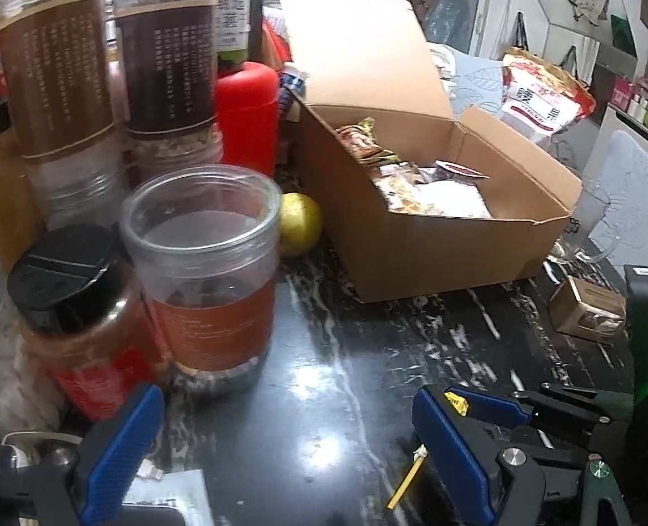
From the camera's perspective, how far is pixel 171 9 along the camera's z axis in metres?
0.12

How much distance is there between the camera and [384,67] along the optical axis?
41.8 centimetres

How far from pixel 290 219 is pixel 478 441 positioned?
22.0 cm

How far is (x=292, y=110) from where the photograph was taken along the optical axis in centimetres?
37.3

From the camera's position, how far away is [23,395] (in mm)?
124

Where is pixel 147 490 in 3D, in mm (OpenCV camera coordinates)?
(-94, 125, 138)

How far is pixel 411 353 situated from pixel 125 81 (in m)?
0.26

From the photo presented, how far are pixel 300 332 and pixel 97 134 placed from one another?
0.609 feet

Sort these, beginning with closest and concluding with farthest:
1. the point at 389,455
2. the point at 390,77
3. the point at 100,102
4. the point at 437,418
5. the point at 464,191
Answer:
1. the point at 437,418
2. the point at 100,102
3. the point at 389,455
4. the point at 464,191
5. the point at 390,77

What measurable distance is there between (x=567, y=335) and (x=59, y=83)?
437 millimetres

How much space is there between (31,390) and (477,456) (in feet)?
0.70

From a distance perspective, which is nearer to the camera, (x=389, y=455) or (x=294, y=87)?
(x=389, y=455)

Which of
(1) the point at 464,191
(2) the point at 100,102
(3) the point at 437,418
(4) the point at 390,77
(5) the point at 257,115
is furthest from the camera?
(4) the point at 390,77

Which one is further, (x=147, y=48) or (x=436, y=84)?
(x=436, y=84)

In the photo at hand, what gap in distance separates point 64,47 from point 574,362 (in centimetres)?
43.3

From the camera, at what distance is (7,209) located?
126 mm

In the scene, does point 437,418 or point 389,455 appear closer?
point 437,418

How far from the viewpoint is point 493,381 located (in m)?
0.23

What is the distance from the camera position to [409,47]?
438mm

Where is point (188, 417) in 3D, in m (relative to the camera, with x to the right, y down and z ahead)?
(-0.081, 0.094, 0.180)

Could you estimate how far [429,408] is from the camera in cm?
9.9

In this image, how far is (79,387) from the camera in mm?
131

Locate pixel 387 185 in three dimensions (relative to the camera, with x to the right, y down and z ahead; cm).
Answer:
(6.4, -7.7, 33.1)
